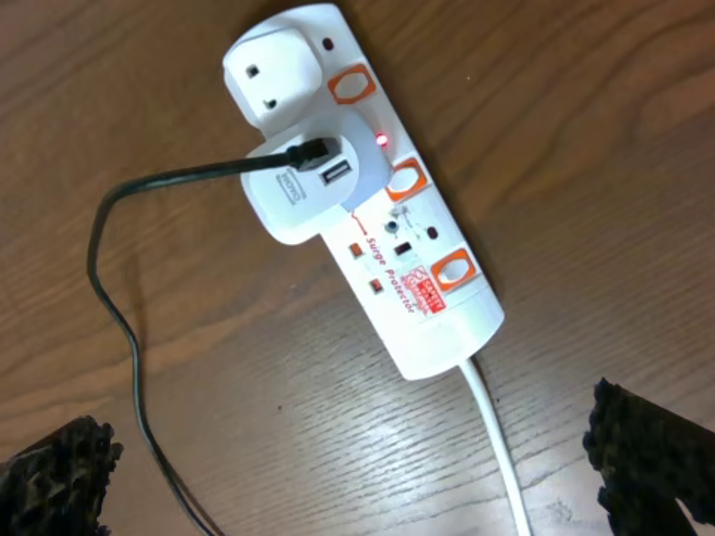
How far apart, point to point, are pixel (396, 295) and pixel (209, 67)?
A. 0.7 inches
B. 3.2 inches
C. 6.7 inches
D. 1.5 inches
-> C
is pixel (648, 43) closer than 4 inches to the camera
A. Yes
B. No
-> B
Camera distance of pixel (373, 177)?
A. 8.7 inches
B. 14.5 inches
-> A
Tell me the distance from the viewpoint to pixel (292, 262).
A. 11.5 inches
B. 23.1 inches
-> A
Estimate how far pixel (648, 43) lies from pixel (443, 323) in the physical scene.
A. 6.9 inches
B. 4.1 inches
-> A
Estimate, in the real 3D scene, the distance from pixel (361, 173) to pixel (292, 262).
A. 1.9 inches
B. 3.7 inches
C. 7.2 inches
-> B
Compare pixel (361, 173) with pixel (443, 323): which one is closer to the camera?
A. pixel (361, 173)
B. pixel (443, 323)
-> A
